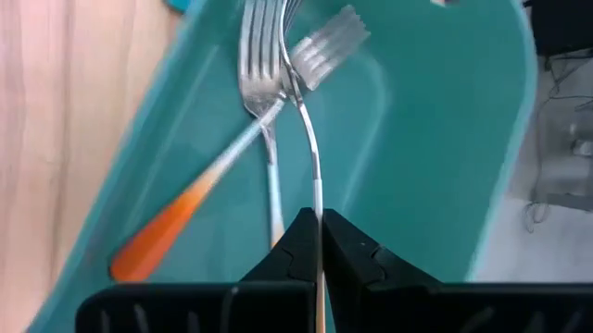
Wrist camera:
Which is nearest the camera out of the teal bin located at (435, 139) and the orange-handled fork located at (176, 217)?
Answer: the orange-handled fork
What distance is the point at (545, 248) from the camera at, in m?
Answer: 2.089 m
the point at (559, 43) further than 0.9 m from cam
Reply YES or NO.
Answer: YES
The point at (31, 258) vs the point at (583, 97), which is nearer the lens?
Answer: the point at (31, 258)
which of the point at (20, 189) and the point at (321, 117) does the camera see from farther away
Answer: the point at (321, 117)
0.08 m: is the point at (218, 240) farther than that from the camera? Reply YES or NO.
Answer: YES
